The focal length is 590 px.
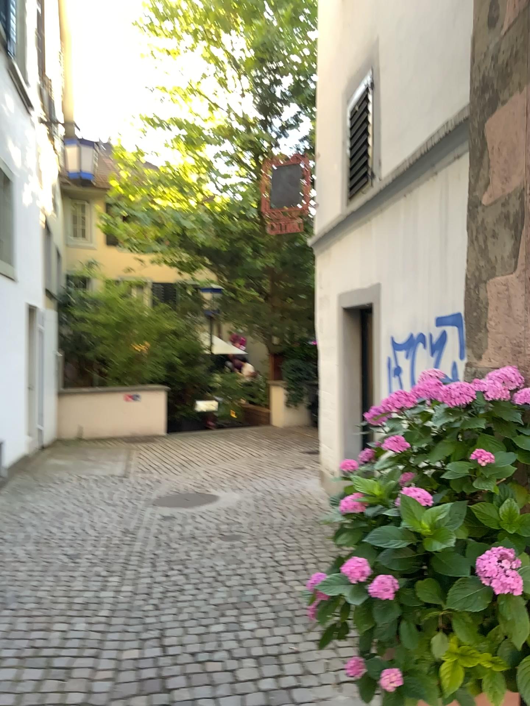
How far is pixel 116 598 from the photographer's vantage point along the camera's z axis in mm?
3418

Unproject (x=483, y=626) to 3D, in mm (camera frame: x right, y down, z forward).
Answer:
(602, 772, 1620)

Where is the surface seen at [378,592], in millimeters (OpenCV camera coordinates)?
(336, 729, 1734)

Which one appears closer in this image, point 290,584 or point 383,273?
point 290,584

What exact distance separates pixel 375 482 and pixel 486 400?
1.51 ft

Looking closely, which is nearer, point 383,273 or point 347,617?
point 347,617

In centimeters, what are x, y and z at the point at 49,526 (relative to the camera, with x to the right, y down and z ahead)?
(-175, 148, 482)

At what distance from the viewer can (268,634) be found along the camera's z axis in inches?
115

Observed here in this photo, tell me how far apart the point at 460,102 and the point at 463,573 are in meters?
2.51

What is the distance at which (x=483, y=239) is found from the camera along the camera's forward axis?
7.58ft

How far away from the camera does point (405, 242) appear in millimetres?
4137

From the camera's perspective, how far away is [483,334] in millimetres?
2314

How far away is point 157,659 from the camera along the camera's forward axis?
8.97 feet

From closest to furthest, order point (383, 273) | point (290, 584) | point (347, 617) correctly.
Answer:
point (347, 617)
point (290, 584)
point (383, 273)

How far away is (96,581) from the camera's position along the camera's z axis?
3.67 metres

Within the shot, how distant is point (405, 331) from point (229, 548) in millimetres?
2035

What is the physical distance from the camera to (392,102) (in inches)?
178

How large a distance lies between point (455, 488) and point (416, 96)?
3055 millimetres

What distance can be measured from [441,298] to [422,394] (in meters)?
1.76

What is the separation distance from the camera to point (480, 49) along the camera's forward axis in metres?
2.27

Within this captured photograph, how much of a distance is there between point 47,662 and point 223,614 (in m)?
0.91

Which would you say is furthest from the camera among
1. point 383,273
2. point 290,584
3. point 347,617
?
point 383,273
